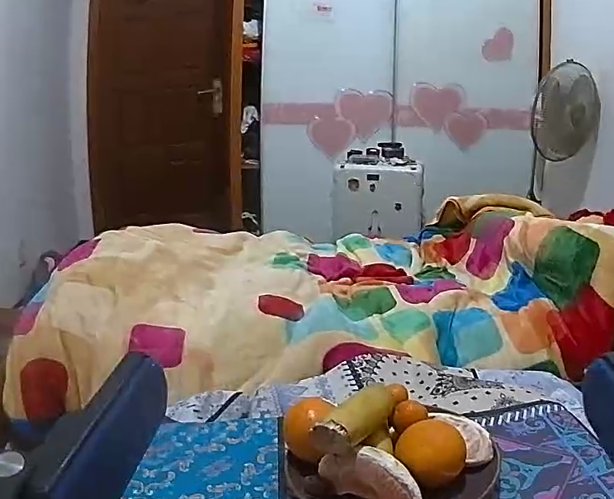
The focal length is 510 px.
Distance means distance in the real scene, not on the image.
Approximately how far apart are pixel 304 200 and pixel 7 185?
135.7 cm

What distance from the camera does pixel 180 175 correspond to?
2808 mm

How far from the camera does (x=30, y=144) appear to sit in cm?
213.0

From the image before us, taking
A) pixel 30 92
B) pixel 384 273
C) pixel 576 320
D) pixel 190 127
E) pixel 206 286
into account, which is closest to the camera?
pixel 576 320

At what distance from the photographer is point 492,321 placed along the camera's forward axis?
825mm

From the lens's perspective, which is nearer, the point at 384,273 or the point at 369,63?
the point at 384,273

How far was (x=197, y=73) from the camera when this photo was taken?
8.739 feet

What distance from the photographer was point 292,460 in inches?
17.48

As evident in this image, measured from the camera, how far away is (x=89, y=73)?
2.61 meters

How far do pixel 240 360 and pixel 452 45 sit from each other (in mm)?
1975

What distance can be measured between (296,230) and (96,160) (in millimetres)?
1320

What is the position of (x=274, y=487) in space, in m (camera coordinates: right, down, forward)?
(-0.035, 0.219, 0.431)

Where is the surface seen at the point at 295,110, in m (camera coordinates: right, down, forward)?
(-0.057, -0.622, 2.228)

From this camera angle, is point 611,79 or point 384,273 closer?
point 384,273

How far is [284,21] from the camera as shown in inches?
83.22

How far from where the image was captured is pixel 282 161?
2284 mm

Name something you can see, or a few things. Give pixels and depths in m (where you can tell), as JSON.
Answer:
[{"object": "rumpled multicoloured blanket", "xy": [341, 299]}, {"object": "yellow-green banana", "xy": [367, 410], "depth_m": 0.424}]

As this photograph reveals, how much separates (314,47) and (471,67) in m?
0.75
